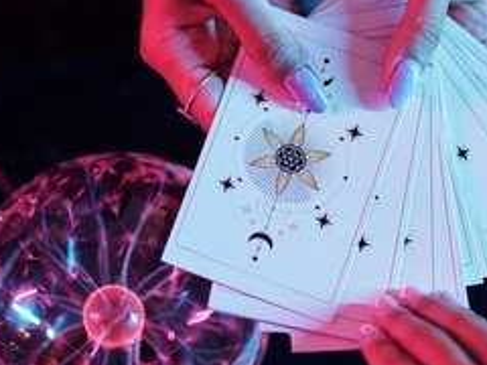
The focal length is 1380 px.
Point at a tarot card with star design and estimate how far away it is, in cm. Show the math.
Pixel: (289, 179)
Edge pixels: (240, 288), (354, 37)
Span in the image = √((354 - 240)² + (288 - 37)²) = 276 px
True span ≈ 12.4 cm
Distance from the camera = focal length · true span / span in the image = 1380 · 12.4 / 276 = 62.0 cm
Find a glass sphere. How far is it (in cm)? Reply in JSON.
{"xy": [102, 313], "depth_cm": 63.0}
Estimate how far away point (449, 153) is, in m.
0.629
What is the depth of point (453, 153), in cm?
63.0
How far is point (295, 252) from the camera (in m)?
0.614
